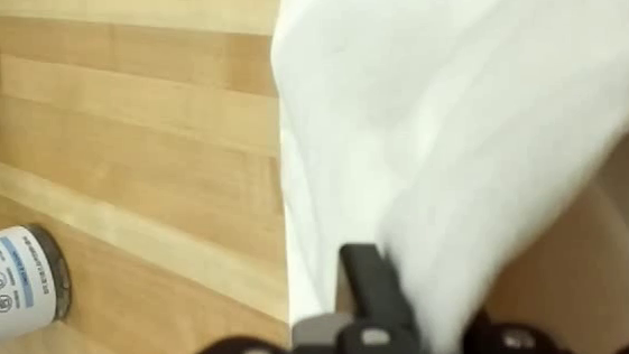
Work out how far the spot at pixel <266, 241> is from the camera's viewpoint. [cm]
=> Looks like 38.3cm.
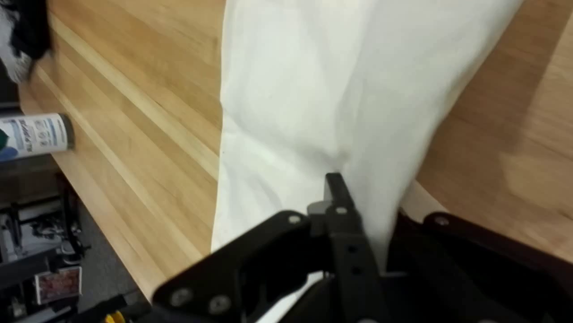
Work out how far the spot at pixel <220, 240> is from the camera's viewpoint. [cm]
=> Looks like 31.7cm.
